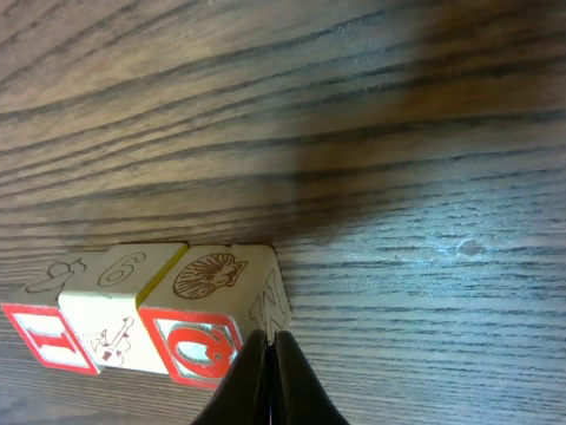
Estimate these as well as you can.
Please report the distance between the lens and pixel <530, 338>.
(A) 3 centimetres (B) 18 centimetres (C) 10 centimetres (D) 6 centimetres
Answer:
C
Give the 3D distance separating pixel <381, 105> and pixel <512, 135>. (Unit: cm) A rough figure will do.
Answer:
3 centimetres.
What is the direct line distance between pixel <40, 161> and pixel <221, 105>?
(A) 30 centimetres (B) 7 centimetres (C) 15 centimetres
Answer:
B
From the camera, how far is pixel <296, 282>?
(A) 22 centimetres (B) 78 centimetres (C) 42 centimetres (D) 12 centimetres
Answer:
D
